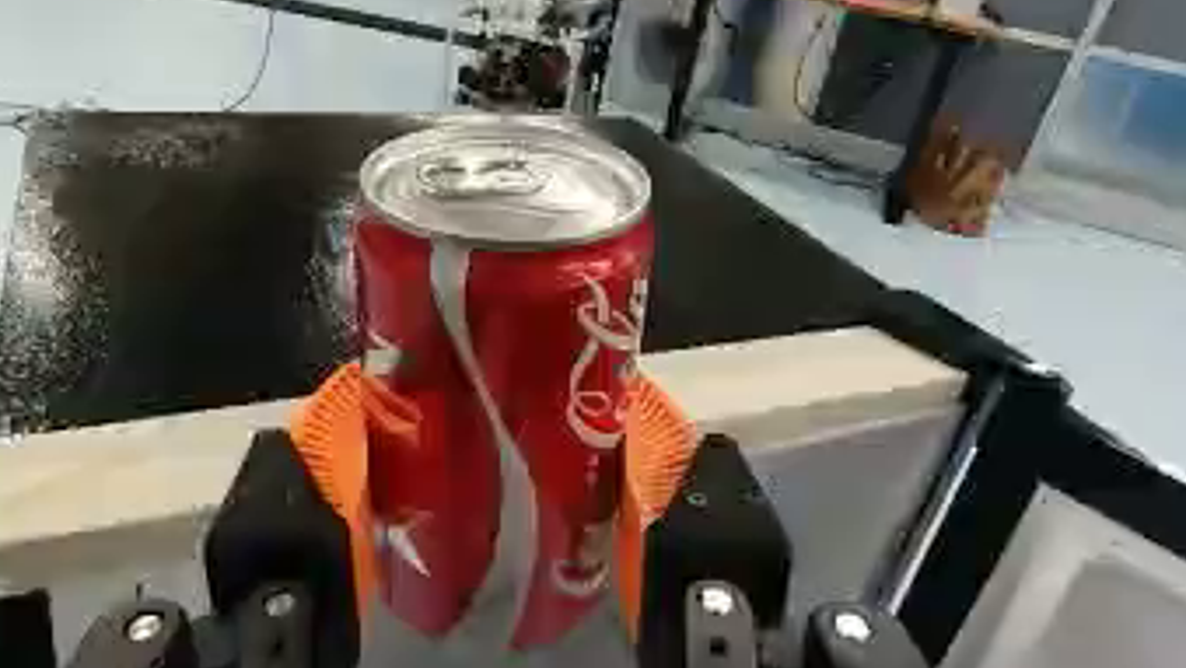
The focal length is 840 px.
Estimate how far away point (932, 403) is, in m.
0.416
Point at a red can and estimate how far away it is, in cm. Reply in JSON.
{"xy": [498, 225], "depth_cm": 15.1}
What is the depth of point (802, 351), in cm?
41.5
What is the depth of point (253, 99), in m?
3.092
